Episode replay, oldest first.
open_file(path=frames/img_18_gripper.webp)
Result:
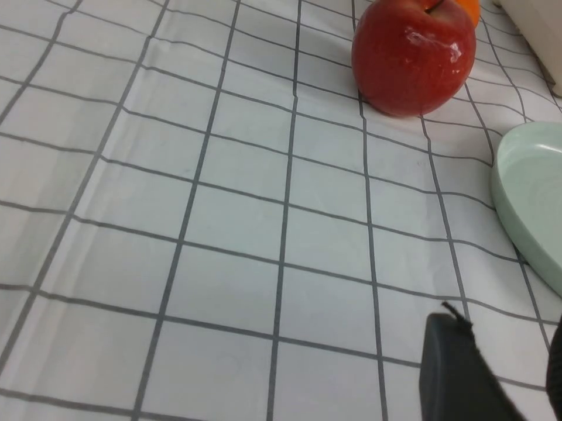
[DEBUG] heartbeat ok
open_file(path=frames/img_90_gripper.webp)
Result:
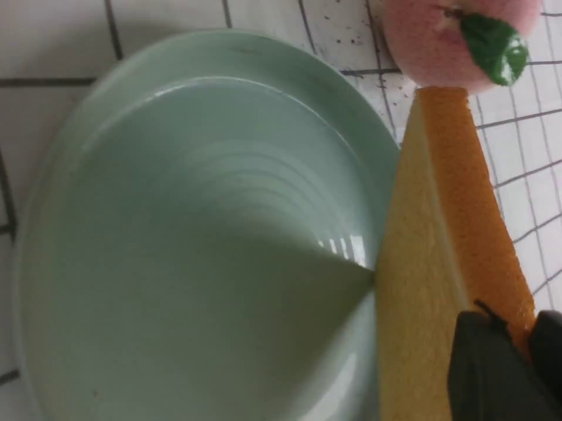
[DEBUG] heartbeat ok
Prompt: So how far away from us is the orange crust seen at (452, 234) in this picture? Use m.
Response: About 0.121 m

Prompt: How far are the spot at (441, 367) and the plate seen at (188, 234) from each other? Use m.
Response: About 0.098 m

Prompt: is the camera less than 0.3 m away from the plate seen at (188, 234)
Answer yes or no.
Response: Yes

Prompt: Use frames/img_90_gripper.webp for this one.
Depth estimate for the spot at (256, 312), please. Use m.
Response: About 0.203 m

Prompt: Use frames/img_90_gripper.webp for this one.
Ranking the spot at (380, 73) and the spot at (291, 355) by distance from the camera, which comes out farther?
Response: The spot at (380, 73)

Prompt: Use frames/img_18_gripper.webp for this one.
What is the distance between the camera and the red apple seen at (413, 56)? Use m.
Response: About 0.313 m

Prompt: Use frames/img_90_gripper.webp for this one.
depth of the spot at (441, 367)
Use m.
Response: About 0.125 m

